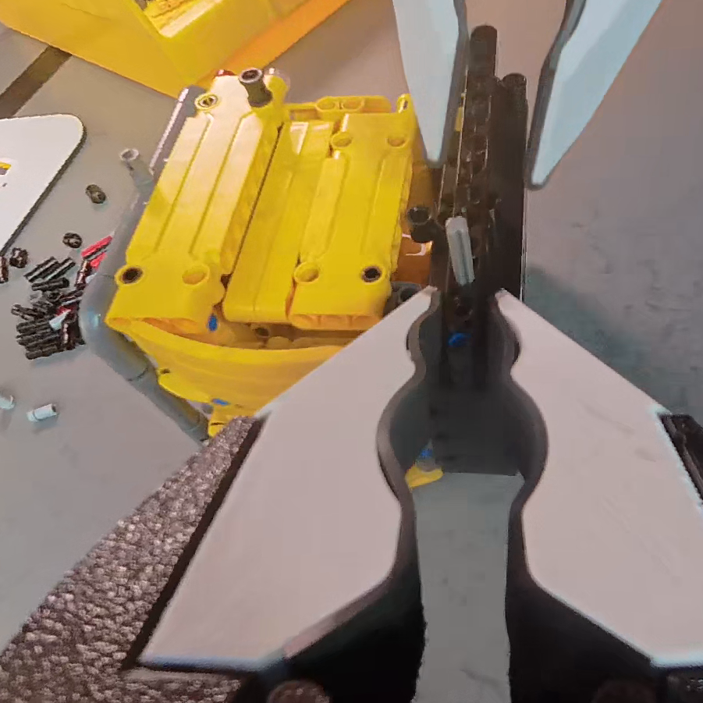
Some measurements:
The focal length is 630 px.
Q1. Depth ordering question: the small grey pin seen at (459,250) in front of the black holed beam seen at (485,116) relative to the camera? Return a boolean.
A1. True

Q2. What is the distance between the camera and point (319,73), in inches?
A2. 14.8 in

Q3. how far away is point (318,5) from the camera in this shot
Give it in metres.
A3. 0.393 m

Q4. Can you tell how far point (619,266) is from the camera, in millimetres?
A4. 229 mm

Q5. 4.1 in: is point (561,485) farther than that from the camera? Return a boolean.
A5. False

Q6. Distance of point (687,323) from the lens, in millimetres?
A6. 205 mm

